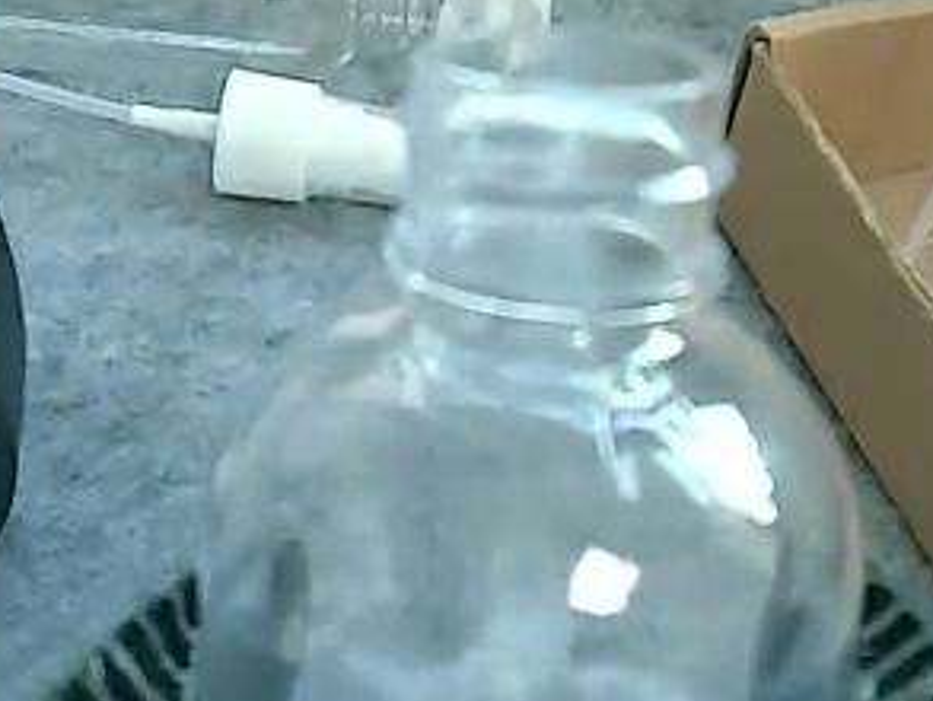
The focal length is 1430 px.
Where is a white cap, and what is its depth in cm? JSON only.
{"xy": [297, 141], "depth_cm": 25.9}
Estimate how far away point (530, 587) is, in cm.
11.7
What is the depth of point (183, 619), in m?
0.13
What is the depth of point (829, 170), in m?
0.23
